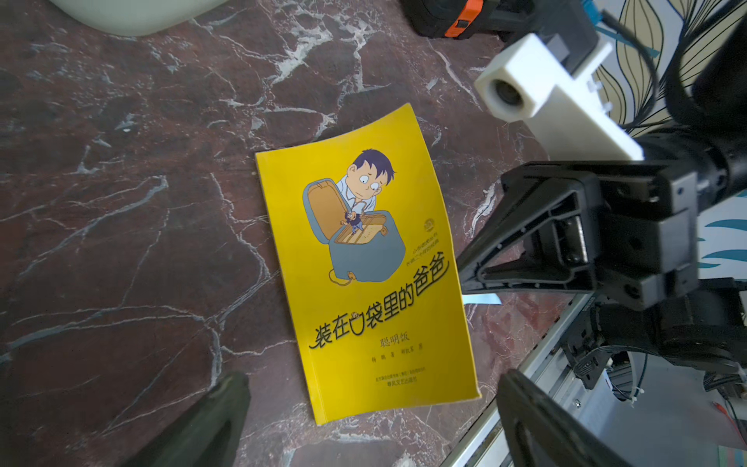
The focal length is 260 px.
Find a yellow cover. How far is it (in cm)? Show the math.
Pixel: (369, 268)
Opposite edges: (340, 136), (401, 407)
Span in the image = √((401 − 340)² + (407 − 136)²) = 278 px
Actual span ≈ 20.7 cm
Distance = focal length × actual span / span in the image = 260 × 20.7 / 278 = 19.4 cm
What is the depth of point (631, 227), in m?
0.132
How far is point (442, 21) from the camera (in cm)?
36.9
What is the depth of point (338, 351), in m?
0.202
